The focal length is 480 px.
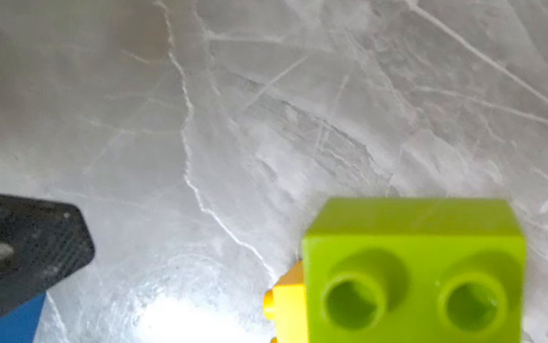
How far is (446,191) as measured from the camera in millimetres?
171

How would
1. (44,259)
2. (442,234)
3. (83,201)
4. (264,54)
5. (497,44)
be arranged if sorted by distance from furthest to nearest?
(83,201) > (264,54) > (497,44) > (44,259) > (442,234)

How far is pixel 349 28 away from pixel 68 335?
157 millimetres

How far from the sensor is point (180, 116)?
7.85 inches

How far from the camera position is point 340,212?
75 millimetres

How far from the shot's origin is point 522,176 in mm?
162

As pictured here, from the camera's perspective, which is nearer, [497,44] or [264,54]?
[497,44]

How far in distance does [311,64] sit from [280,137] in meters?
0.028

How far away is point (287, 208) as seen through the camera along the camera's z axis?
0.190m

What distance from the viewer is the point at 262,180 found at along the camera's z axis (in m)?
0.192

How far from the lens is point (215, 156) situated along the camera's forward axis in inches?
7.74

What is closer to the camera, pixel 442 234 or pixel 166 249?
pixel 442 234

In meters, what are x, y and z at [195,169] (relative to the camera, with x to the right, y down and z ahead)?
(-0.027, 0.000, 0.199)

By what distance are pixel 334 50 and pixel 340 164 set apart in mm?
39

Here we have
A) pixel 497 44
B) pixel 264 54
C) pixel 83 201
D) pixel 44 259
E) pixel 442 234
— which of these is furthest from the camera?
pixel 83 201

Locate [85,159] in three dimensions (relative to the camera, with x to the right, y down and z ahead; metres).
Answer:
(-0.067, -0.004, 0.212)

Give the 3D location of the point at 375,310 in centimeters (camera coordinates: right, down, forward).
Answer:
(1.4, 1.8, 6.7)

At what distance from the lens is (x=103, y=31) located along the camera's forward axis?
0.675 feet

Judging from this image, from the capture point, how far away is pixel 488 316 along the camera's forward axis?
0.062 m

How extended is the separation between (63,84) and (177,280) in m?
0.080

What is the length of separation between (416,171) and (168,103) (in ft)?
0.314

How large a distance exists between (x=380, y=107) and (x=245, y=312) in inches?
3.58

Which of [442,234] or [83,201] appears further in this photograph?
[83,201]
